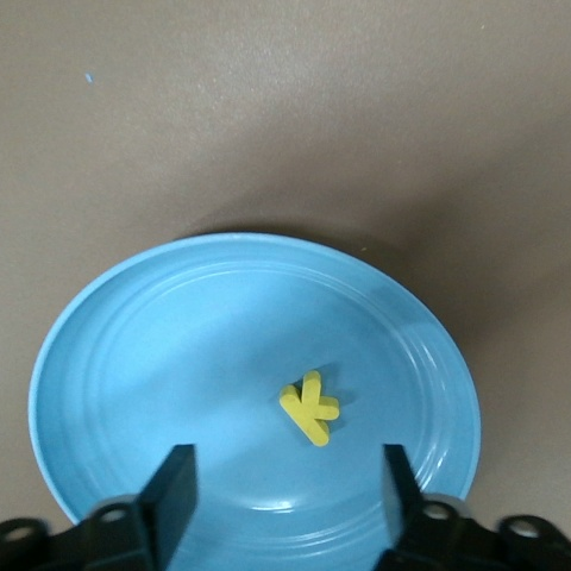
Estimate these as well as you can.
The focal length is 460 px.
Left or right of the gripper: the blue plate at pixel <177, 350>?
For the blue plate at pixel <177, 350>, it's left.
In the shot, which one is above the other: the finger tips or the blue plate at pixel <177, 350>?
In the shot, the blue plate at pixel <177, 350> is above the finger tips.
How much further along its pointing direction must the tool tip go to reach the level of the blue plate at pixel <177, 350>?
47 mm more.
